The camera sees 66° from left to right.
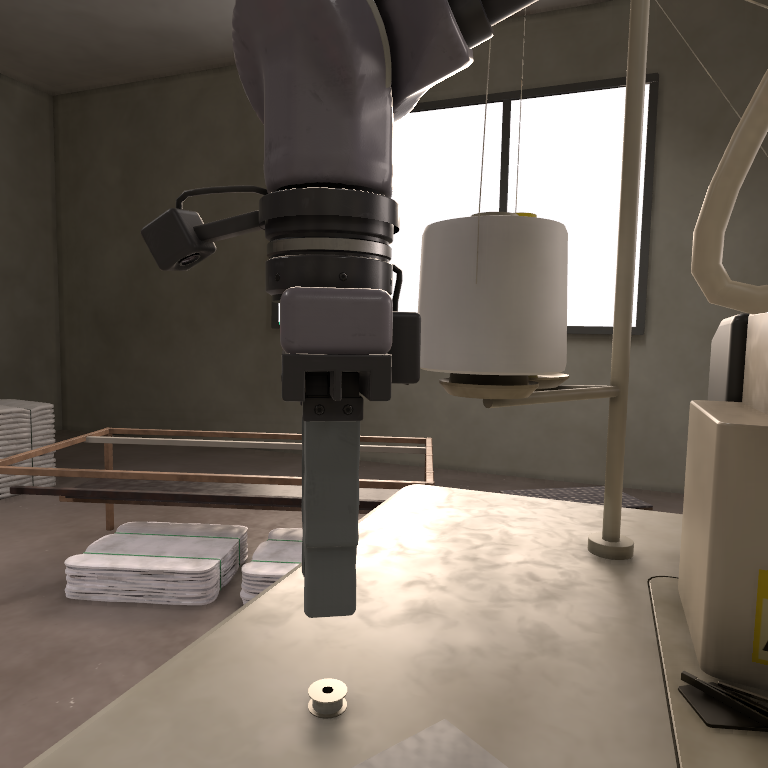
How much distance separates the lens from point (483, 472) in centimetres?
406.5

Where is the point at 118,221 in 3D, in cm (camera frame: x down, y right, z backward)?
(-140.1, -228.9, -504.3)

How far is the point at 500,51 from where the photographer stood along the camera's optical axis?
3.815 metres

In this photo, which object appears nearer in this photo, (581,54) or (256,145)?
(581,54)

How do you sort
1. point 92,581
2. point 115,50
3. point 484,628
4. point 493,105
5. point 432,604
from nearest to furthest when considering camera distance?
point 484,628 < point 432,604 < point 92,581 < point 493,105 < point 115,50

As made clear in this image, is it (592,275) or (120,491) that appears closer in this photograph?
(120,491)

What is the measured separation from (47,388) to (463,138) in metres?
4.189

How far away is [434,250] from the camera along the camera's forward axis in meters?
0.394

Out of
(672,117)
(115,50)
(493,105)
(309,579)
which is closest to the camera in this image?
(309,579)

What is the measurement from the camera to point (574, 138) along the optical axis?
12.077ft

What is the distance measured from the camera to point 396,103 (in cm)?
28.2

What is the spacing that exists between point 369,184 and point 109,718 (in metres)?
0.298

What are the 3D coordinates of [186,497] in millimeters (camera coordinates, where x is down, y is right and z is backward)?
(398, -693, -2052)

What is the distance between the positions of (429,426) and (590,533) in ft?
11.775

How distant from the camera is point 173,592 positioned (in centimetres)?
203.4

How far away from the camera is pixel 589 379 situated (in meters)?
3.771

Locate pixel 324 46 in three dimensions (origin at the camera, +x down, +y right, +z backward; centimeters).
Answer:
(-14.5, -2.6, -25.1)

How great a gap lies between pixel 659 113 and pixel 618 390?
12.147 ft

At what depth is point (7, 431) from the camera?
10.617ft

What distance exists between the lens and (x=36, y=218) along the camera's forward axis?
5.114m

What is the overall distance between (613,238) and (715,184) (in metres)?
3.831

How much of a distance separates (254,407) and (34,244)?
2.491 m

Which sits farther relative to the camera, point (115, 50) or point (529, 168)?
point (115, 50)
